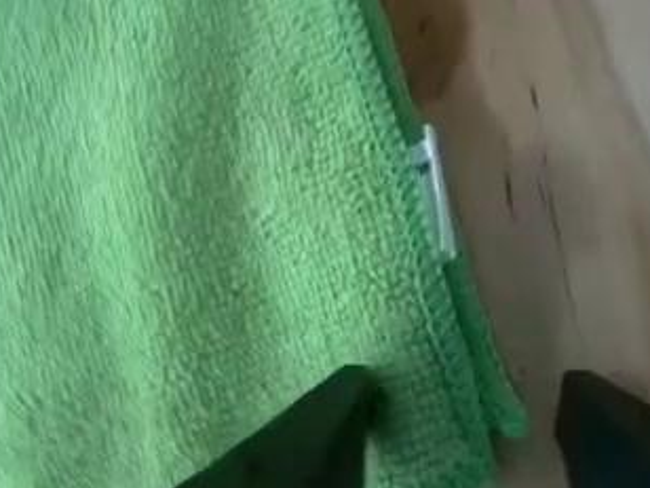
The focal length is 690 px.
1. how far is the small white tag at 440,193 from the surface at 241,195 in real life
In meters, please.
Roughly 0.033 meters
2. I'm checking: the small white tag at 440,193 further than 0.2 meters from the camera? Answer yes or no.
No
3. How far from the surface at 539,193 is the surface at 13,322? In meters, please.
Roughly 0.090 meters
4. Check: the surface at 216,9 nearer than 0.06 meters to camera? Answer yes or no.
No
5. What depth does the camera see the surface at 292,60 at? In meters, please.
Roughly 0.110 meters
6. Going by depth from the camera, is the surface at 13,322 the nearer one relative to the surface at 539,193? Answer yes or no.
No
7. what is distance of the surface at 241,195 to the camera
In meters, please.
Roughly 0.112 meters
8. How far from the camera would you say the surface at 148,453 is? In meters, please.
Roughly 0.111 meters
